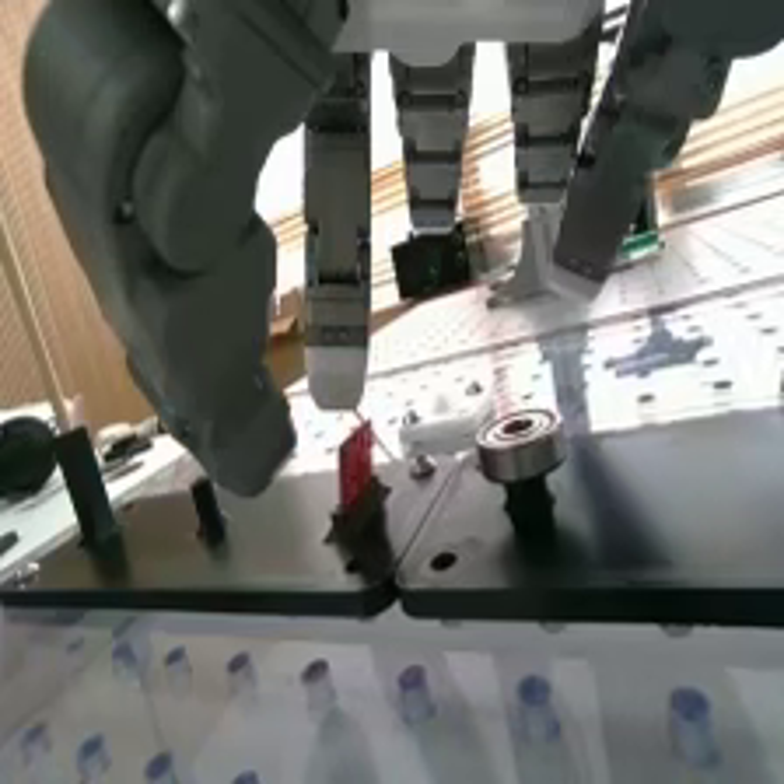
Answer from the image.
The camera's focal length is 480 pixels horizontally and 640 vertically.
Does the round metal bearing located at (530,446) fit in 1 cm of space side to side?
no
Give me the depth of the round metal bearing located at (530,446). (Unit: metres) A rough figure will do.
0.12 m
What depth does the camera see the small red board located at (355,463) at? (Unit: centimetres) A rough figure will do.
16 cm
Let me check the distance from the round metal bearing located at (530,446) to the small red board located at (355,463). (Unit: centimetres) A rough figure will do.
6 cm
